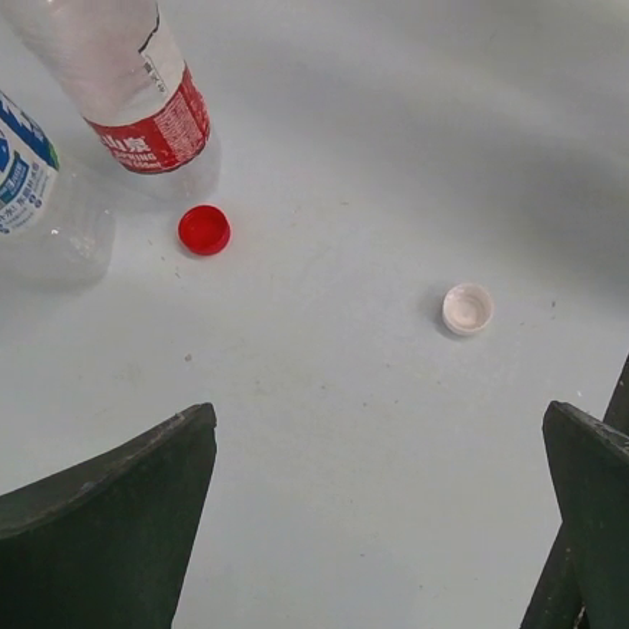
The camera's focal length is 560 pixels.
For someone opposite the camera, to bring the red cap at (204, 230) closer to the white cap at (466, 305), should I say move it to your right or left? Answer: left
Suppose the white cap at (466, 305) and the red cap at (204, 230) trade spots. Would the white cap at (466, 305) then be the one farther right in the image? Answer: no
